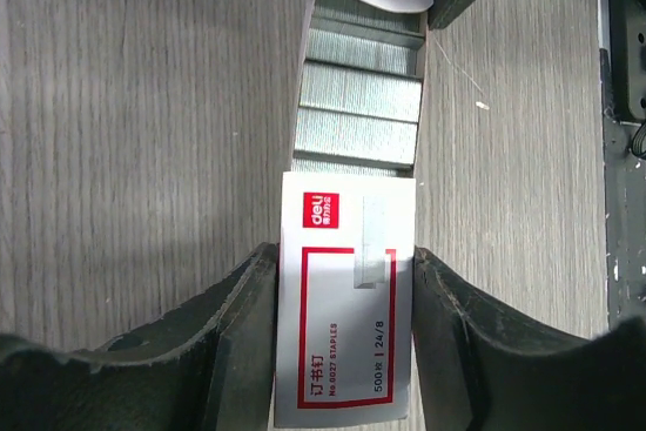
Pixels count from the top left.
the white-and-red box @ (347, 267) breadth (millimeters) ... 36
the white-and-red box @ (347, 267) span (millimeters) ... 67
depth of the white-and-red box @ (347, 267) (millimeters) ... 126
